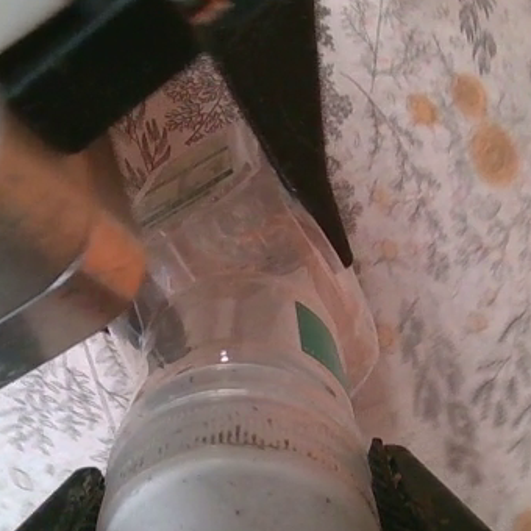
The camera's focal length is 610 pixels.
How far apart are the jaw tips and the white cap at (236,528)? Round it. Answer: 2 centimetres
